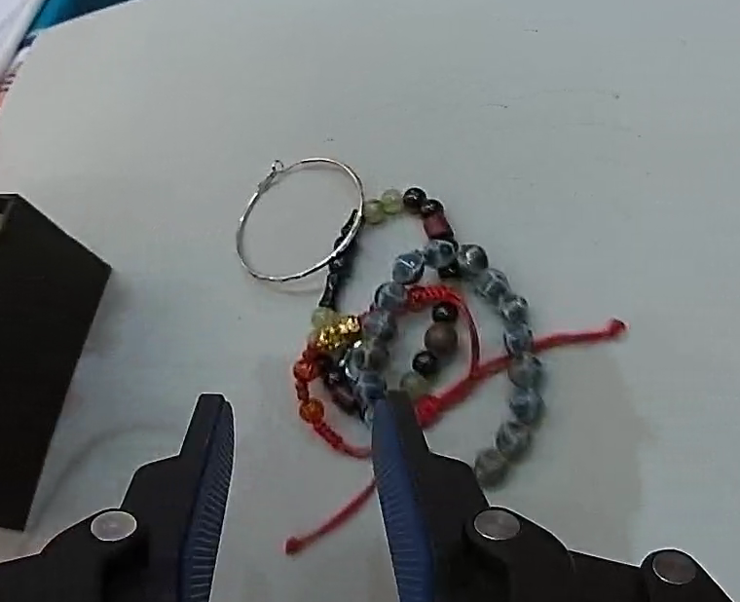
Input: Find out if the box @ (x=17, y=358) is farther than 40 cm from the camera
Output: No.
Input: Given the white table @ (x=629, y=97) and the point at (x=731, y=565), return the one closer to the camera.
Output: The point at (x=731, y=565).
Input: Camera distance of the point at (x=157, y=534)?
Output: 7.8 cm, roughly.
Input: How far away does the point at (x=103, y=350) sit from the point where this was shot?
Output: About 21.3 cm.
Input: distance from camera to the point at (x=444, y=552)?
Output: It's 7.8 cm away.
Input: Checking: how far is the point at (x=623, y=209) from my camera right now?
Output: Around 17.7 cm.
